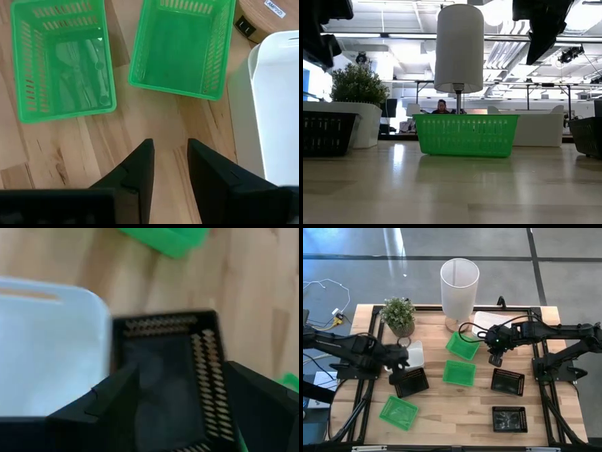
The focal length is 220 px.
[request] Moving forward 3 inches along where it's aimed, does the hand stay short of the white plastic tray @ column 22, row 347?
[reply] yes
[request] which way to nudge the arm for the white plastic tray @ column 22, row 347, left or right
[reply] left
